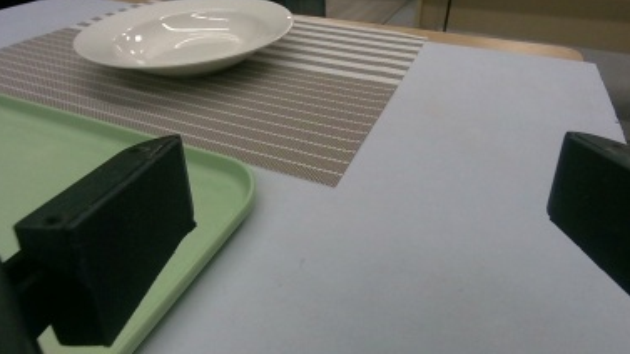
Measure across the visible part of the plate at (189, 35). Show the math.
Actual size ≈ 19.9 cm
Opposite edges: (74, 47), (290, 28)
Apparent size = √((290 − 74)² + (47 − 28)²) = 217 px
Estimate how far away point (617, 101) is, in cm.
180.4
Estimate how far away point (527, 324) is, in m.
0.160
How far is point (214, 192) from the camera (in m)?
0.223
